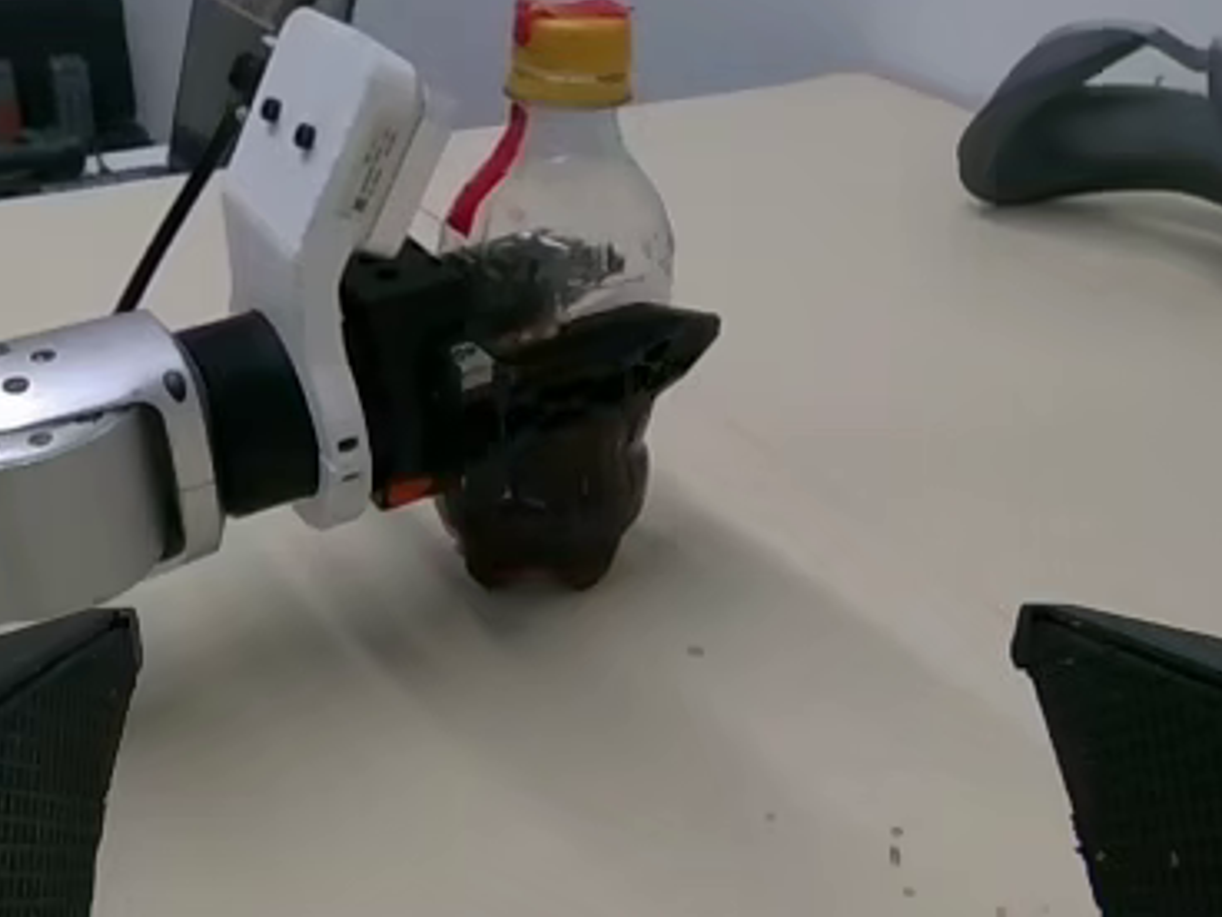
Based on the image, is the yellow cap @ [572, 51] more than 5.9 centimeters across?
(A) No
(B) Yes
(A)
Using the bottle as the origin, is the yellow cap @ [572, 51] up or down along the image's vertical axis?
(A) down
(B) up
(B)
